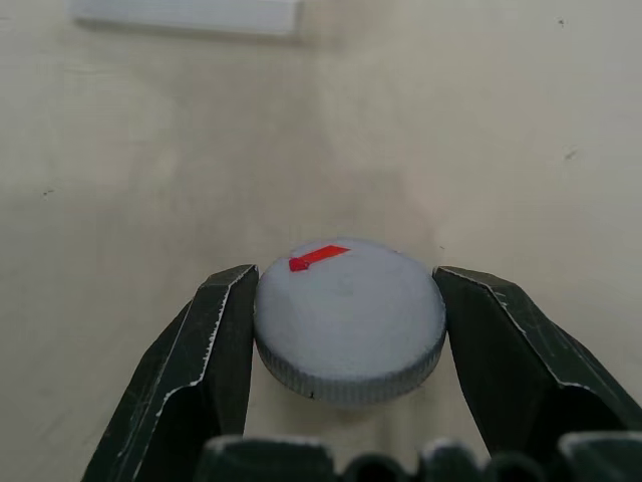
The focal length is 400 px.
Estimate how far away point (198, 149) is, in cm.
14.1
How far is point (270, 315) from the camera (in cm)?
8.9
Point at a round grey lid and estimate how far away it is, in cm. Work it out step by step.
Position in the image: (348, 316)
Edges: (254, 322), (445, 322)
Span in pixels = 445 - 254 = 191 px
Actual span ≈ 4.4 cm
Distance from the camera = focal length × actual span / span in pixels = 400 × 4.4 / 191 = 9.2 cm
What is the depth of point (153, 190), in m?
0.135
